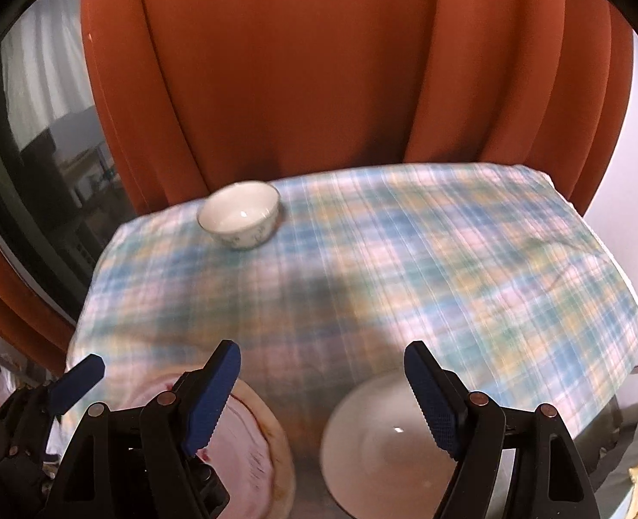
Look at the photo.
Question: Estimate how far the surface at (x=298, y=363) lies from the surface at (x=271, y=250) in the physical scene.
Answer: Roughly 18.1 centimeters.

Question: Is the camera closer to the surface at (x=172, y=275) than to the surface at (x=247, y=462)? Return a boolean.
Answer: False

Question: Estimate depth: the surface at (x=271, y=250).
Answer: Roughly 39.5 centimeters.

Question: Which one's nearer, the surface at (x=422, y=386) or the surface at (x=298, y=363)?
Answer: The surface at (x=422, y=386).

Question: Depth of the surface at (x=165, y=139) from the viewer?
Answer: Roughly 38.6 centimeters.

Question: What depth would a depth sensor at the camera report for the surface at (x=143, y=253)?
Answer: Roughly 41.4 centimeters.

